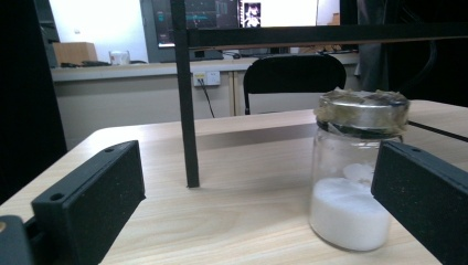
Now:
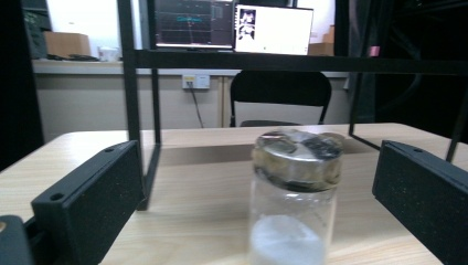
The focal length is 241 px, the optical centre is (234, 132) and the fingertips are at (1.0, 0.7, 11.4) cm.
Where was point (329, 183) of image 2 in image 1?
[401, 129]
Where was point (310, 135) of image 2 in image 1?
[367, 93]
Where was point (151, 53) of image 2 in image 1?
[200, 32]
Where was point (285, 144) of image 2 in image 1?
[350, 98]
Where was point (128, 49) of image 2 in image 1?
[181, 28]
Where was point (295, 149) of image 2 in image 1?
[363, 101]
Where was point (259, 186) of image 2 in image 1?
[326, 141]
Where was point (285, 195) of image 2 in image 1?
[357, 145]
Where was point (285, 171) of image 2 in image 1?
[358, 120]
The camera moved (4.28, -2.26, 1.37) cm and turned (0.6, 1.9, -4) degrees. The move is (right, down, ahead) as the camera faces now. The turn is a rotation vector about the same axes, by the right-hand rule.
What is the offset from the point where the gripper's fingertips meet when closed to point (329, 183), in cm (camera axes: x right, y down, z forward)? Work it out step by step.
Same point in image 1: (401, 129)
Lens distortion: small
Corrected for the turn = (401, 129) rotated by (-0.6, -1.9, 4) degrees = (389, 143)
Disparity in x = 389 − 329 = 60 px
Pixels from centre = 389 − 234 = 155 px
Depth = (focal length × move right − pixels from centre × move ahead) / disparity = (241 × 4.28 − 155 × 1.37) / 60 = (1031.48 − 212.35) / 60 = 819.13 / 60 = 13.7 cm
Right of the camera = (x − centre x) × depth / focal length = (329 − 234) × 13.7 / 241 = 5.4 cm
Down from the camera = (y − centre y) × depth / focal length = (183 − 132) × 13.7 / 241 = 2.9 cm
Offset = (right, down, depth) − fingertips = (5.4, 2.9, 13.7) − (1.0, 0.7, 11.4) = (4.4, 2.2, 2.3) cm
Between the fingers? no
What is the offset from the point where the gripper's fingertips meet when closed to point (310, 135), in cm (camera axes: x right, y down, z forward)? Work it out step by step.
Same point in image 1: (367, 93)
Lens distortion: small
Corrected for the turn = (367, 93) rotated by (-0.6, -1.9, 4) degrees = (359, 105)
Disparity in x = 359 − 310 = 49 px
Pixels from centre = 359 − 234 = 125 px
Depth = (focal length × move right − pixels from centre × move ahead) / disparity = (241 × 4.28 − 125 × 1.37) / 49 = (1031.48 − 171.25) / 49 = 860.23 / 49 = 17.6 cm
Right of the camera = (x − centre x) × depth / focal length = (310 − 234) × 17.6 / 241 = 5.6 cm
Down from the camera = (y − centre y) × depth / focal length = (135 − 132) × 17.6 / 241 = 0.2 cm
Offset = (right, down, depth) − fingertips = (5.6, 0.2, 17.6) − (1.0, 0.7, 11.4) = (4.6, -0.5, 6.2) cm
Between the fingers? no
